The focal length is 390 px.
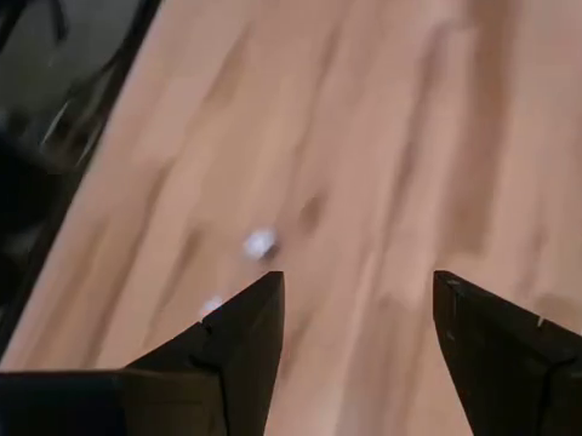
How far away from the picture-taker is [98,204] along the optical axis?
0.423 m

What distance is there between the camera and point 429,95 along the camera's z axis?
370mm

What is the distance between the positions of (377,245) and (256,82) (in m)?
0.217

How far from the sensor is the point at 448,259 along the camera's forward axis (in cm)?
31.9

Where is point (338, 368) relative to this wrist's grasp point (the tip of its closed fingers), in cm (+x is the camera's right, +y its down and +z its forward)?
(2.0, 10.6, 21.5)

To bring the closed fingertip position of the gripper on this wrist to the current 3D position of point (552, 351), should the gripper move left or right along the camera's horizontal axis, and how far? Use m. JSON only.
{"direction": "right", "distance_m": 0.021}

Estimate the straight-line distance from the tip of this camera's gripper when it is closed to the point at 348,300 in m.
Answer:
0.237

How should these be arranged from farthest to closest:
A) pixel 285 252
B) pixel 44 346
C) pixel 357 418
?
pixel 44 346 → pixel 285 252 → pixel 357 418

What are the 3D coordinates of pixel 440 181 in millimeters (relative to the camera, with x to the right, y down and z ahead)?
(135, -33, 341)

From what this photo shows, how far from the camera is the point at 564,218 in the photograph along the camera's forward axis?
30.8cm

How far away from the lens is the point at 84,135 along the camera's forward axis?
45.0 centimetres

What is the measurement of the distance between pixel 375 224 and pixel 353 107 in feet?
0.403

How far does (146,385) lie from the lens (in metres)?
0.040

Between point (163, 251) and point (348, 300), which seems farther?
point (163, 251)

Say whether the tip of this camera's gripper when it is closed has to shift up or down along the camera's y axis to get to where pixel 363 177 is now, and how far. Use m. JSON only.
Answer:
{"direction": "up", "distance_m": 0.057}

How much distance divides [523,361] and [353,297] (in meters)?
0.279

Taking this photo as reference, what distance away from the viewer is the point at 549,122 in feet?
1.094

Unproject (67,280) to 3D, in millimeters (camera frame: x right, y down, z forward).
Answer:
(-225, 63, 416)

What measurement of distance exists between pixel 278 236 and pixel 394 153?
0.134 metres

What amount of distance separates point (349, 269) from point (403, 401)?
0.114 m

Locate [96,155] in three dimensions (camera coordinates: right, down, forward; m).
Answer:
(-0.208, -0.067, 0.442)

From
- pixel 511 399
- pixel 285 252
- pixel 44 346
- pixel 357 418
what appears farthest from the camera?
pixel 44 346

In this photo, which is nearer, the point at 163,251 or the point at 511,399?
the point at 511,399

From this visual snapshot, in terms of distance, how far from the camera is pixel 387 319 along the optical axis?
32.4 centimetres

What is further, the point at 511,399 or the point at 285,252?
the point at 285,252

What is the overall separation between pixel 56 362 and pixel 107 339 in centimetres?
5.4

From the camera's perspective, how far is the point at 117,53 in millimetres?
482
